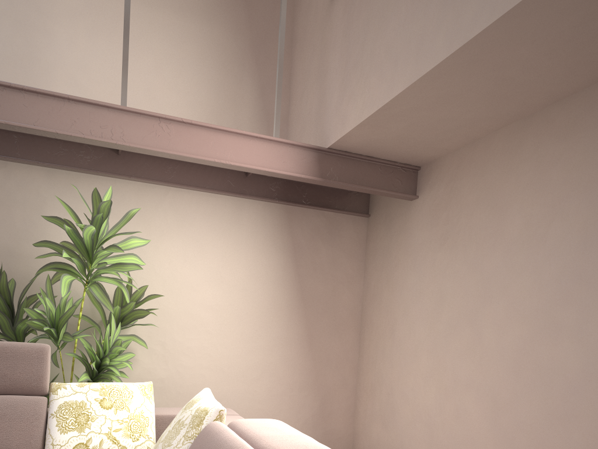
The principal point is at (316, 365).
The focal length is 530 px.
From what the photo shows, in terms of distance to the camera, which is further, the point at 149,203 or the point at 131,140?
the point at 149,203

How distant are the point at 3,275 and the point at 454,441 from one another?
2.73 m

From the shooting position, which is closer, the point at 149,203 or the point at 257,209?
the point at 149,203

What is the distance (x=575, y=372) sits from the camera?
2342 millimetres

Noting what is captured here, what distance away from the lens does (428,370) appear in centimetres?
339

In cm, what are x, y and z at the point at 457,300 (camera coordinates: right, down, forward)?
(83, -39, 314)

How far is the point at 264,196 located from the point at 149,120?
1.12m

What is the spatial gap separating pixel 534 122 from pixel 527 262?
27.2 inches

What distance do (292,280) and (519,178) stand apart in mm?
1846

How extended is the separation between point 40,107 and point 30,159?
2.32 feet

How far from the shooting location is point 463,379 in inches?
121

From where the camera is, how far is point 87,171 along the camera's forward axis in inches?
135

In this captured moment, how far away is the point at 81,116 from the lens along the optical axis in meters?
2.79

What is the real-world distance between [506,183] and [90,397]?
7.88 ft

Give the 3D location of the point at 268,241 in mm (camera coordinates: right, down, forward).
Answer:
(-359, -928, 3955)

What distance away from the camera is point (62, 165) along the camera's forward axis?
3.36 metres

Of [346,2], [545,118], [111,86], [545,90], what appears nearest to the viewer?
[545,90]

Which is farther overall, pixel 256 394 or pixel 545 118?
pixel 256 394

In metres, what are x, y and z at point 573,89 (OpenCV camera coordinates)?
(1.15, -1.23, 2.36)

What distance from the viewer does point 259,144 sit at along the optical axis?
3.16 metres

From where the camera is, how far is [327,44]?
3.35m

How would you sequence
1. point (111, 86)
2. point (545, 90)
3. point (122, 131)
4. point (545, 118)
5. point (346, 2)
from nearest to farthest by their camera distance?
point (545, 90) < point (545, 118) < point (122, 131) < point (346, 2) < point (111, 86)

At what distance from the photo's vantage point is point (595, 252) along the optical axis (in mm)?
2267
